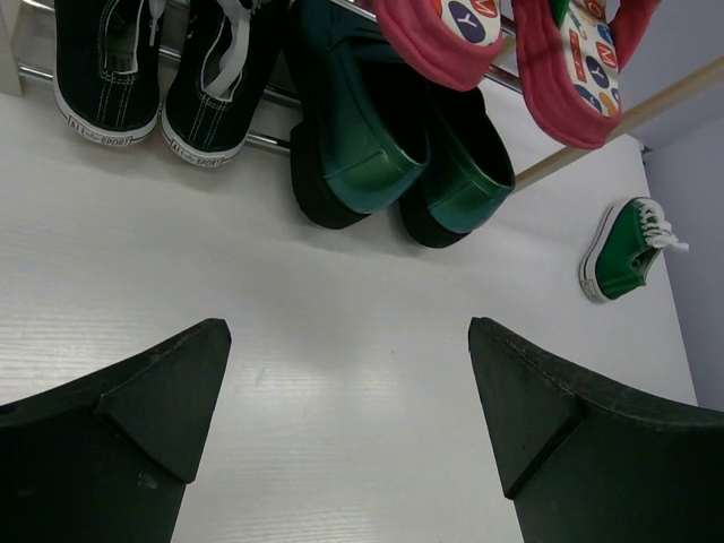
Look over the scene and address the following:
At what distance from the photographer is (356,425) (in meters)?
0.396

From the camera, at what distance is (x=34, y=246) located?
30.9cm

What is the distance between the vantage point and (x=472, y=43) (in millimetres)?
244

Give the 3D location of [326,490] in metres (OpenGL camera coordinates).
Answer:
(-0.032, -0.177, -0.367)

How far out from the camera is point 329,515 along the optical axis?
363 millimetres

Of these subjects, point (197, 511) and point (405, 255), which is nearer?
point (197, 511)

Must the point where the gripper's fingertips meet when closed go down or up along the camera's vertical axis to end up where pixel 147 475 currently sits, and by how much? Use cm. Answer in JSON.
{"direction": "down", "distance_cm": 2.7}

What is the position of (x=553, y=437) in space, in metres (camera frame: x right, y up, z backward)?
(0.037, -0.031, -0.086)

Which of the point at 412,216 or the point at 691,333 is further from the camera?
the point at 691,333

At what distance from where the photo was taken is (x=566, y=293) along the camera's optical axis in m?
0.601

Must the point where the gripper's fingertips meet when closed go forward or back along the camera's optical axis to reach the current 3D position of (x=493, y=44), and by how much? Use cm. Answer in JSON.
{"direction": "forward", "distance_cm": 10.6}

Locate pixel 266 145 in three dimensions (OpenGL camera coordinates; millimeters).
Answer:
(-91, 122, -406)

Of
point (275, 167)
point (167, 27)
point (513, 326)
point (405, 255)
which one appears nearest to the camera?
point (167, 27)

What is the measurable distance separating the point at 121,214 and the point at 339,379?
0.226m

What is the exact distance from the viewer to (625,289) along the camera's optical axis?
1.959 feet

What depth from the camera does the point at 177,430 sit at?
111mm

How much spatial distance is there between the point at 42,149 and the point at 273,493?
31.5cm

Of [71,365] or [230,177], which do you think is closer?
[71,365]

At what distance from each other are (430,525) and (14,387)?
35.1cm

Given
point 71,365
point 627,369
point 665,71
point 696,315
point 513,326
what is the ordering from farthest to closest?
point 696,315 > point 665,71 > point 627,369 > point 513,326 > point 71,365

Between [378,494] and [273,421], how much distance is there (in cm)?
11.8

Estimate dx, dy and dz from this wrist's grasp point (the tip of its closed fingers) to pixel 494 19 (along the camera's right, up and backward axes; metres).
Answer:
(0.083, 0.169, -0.111)

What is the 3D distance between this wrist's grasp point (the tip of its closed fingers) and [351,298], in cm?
27.9

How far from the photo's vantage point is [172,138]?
328mm

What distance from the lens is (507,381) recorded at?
11.3 centimetres

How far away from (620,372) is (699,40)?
491 mm

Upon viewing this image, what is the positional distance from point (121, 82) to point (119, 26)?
4.9 centimetres
